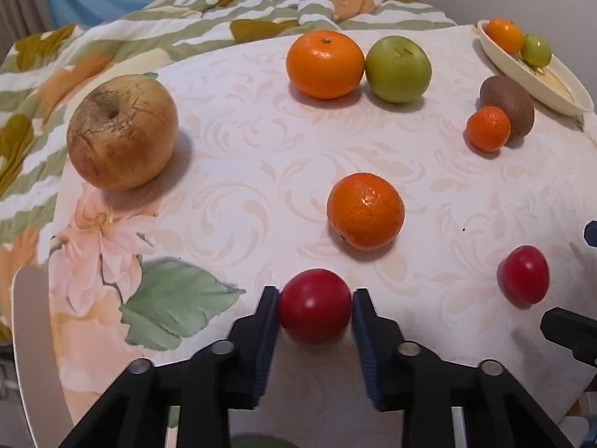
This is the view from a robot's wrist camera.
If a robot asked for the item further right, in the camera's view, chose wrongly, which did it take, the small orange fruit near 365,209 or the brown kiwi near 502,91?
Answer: the small orange fruit
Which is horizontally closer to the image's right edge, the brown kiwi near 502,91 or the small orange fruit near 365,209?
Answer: the brown kiwi
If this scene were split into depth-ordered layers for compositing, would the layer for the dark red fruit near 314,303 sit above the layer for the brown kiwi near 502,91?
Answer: yes
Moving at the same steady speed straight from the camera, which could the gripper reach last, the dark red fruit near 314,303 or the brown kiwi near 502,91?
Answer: the brown kiwi
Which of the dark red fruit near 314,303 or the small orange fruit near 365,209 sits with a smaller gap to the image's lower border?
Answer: the dark red fruit
